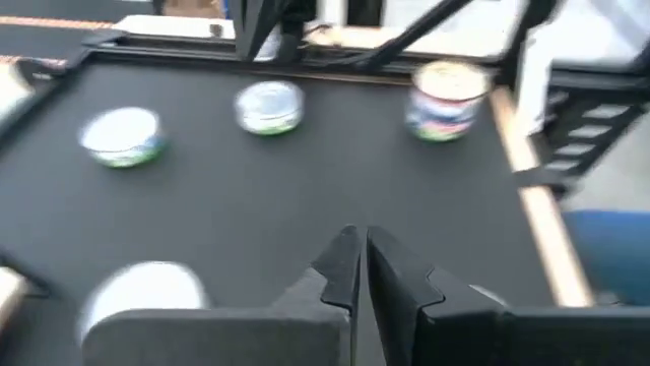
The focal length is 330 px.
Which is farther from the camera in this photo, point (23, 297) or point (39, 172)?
point (39, 172)

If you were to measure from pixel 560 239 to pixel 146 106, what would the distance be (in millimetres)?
582

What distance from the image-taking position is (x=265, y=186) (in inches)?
15.95

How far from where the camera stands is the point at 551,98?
505mm

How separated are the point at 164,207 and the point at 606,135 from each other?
0.70m

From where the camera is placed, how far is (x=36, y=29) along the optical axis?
7.692 feet

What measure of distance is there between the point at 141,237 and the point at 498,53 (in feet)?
2.08

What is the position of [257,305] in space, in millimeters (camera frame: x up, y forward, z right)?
(-113, 312, -67)

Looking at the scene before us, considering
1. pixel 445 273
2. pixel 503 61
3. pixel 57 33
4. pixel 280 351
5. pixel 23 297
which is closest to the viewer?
pixel 280 351

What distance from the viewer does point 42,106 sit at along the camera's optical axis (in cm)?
49.2

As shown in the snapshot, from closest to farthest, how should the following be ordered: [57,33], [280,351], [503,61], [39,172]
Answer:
[280,351] → [39,172] → [503,61] → [57,33]

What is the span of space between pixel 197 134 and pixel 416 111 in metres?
0.31

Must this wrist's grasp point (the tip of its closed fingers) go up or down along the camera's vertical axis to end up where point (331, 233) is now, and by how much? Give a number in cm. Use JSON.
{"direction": "down", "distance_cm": 3.3}

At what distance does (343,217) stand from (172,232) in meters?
0.19

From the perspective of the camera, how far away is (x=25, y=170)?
1.355 feet

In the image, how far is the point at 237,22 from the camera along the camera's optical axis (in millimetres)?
262

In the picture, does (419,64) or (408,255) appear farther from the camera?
(419,64)

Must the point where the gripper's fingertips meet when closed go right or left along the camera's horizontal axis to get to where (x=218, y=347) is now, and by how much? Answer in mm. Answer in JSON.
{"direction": "left", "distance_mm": 22}

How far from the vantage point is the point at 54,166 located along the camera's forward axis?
419mm

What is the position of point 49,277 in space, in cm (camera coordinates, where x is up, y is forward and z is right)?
(-9.1, 32.5, -27.8)

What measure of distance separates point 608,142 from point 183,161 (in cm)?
69.6

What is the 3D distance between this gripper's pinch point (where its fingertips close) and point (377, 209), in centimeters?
28.1

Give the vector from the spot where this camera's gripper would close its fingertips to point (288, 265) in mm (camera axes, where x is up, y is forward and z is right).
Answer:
(-63, 229, -50)

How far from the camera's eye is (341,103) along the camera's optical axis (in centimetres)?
51.6

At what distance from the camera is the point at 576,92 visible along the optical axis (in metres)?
0.50

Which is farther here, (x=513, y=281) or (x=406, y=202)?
(x=406, y=202)

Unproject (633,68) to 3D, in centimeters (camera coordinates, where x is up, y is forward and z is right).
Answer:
(17.6, 48.9, 45.8)
